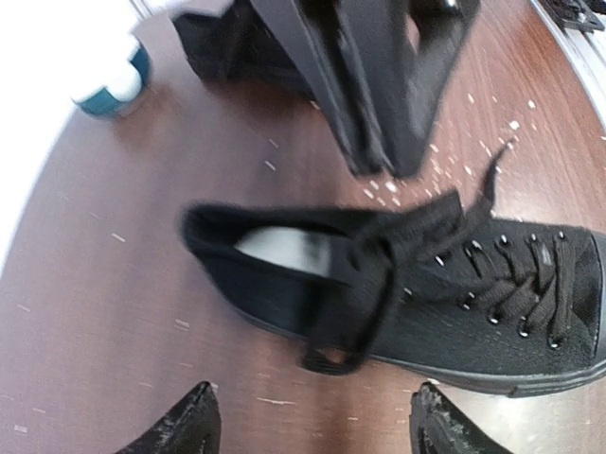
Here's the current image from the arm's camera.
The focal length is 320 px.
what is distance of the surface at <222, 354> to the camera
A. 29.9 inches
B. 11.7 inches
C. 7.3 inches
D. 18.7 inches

C

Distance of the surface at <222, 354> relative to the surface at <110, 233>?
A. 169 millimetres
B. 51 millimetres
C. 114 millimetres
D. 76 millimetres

A

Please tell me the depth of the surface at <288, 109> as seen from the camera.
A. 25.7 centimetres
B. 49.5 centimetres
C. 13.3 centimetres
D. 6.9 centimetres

A

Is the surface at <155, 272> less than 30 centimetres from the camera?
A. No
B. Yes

B

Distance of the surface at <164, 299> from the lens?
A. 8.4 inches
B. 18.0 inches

A

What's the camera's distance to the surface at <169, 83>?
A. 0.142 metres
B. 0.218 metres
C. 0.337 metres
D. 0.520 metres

C

